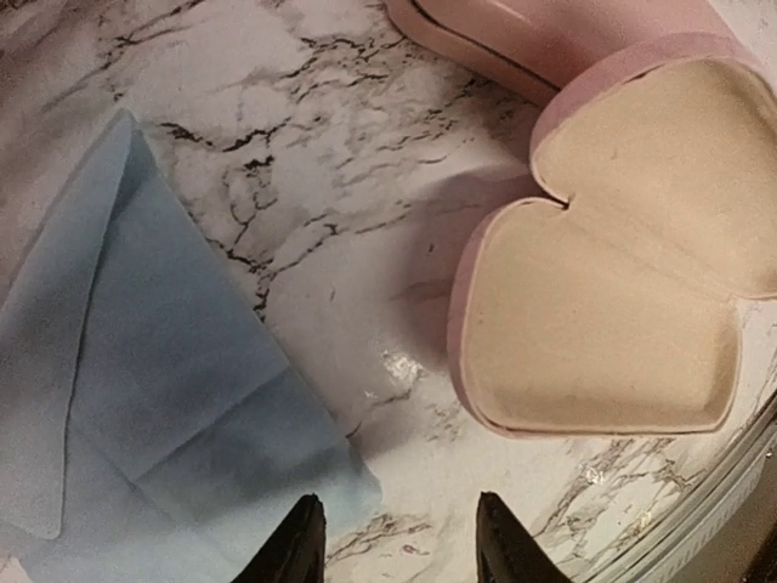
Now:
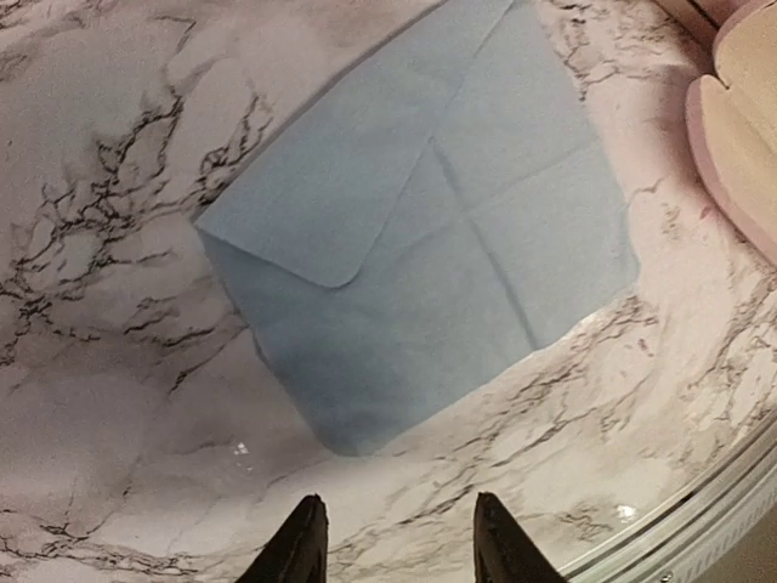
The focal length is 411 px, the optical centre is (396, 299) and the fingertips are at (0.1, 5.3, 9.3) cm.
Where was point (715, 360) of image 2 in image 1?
[545, 523]
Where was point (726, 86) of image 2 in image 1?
[563, 203]
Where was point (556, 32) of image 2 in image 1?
[214, 203]
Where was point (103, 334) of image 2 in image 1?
out of view
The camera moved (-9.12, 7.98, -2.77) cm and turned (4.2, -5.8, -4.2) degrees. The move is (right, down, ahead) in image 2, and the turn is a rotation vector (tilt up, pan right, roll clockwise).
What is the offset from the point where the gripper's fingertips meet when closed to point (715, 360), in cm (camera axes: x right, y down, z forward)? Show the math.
Same point in image 1: (545, 523)
Lens distortion: too large to triangulate
Depth by eye ≈ 16.2 cm
Right of the camera ≈ 16.1 cm
Down from the camera ≈ 3.0 cm
Offset = (right, down, depth) - fingertips = (16.1, 3.0, 16.2) - (0.1, 5.3, 9.3) = (16.0, -2.3, 6.9) cm
Would closing now pinch that exact spot? no
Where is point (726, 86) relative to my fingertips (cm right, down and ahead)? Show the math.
Same point in image 1: (563, 203)
Lens distortion: too large to triangulate
Depth by eye ≈ 12.5 cm
Right of the camera ≈ 14.8 cm
Down from the camera ≈ -9.5 cm
Offset = (right, down, depth) - fingertips = (14.8, -9.5, 12.5) - (0.1, 5.3, 9.3) = (14.7, -14.8, 3.2) cm
Would closing now pinch that exact spot? no
